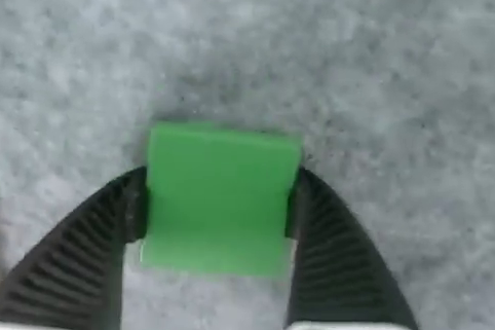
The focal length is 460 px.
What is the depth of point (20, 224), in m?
0.114
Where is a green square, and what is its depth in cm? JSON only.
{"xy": [219, 184], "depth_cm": 10.5}
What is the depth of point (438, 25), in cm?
10.3
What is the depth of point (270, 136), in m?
0.105
